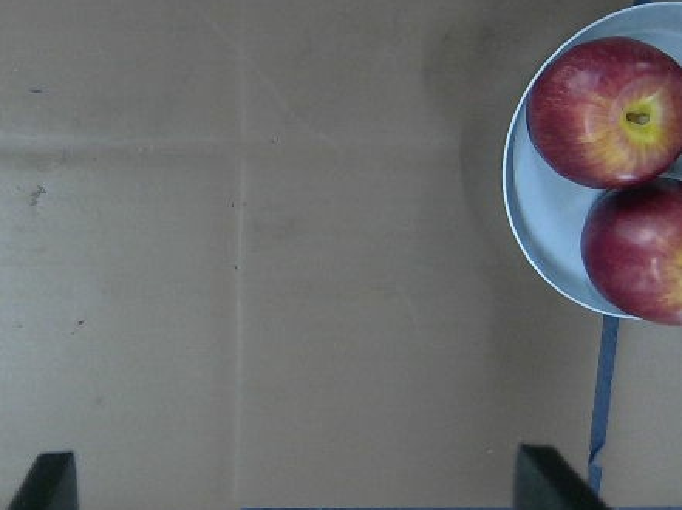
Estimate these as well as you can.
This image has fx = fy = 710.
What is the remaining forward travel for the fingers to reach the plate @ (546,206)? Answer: Around 264 mm
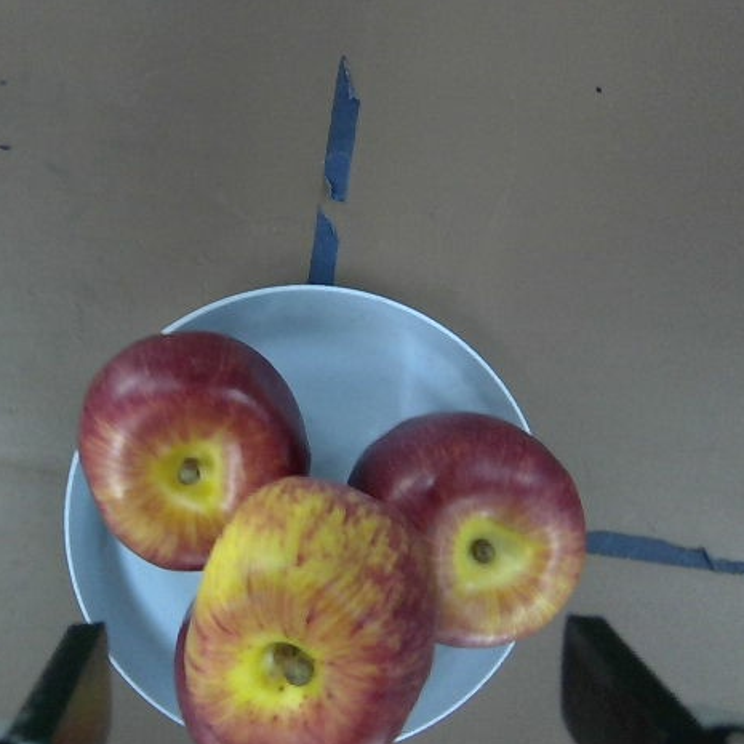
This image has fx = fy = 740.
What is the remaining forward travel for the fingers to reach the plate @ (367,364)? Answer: Around 128 mm
